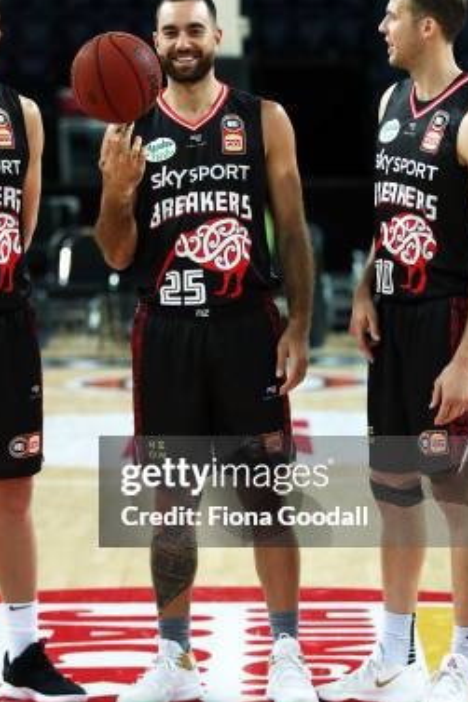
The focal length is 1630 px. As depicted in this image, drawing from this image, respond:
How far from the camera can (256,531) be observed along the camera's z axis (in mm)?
4250

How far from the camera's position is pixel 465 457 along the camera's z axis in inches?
163

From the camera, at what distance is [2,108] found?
169 inches

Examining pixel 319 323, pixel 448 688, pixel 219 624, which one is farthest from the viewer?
pixel 319 323

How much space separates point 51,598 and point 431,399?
182 centimetres

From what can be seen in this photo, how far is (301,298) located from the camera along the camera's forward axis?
4231 mm

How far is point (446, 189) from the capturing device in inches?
161

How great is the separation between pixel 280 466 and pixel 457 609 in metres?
0.58

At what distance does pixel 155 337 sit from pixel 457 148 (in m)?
0.91

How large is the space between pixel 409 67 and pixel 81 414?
229 inches

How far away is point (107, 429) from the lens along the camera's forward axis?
30.0 feet

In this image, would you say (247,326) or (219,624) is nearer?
(247,326)

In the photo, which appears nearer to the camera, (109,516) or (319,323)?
(109,516)

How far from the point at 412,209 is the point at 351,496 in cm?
281

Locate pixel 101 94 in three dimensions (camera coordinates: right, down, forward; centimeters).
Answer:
(-33, -65, 407)

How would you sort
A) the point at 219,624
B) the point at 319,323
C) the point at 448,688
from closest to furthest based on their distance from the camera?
the point at 448,688, the point at 219,624, the point at 319,323

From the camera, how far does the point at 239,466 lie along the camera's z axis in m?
4.22

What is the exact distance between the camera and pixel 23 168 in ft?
14.1

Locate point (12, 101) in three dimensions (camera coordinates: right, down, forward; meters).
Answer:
(-0.60, -0.67, 4.34)

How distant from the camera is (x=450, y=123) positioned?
410 centimetres

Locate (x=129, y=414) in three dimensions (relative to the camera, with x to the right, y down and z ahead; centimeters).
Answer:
(-63, 38, 982)

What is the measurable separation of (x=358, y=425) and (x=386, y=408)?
5090 mm

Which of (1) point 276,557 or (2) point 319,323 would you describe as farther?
(2) point 319,323
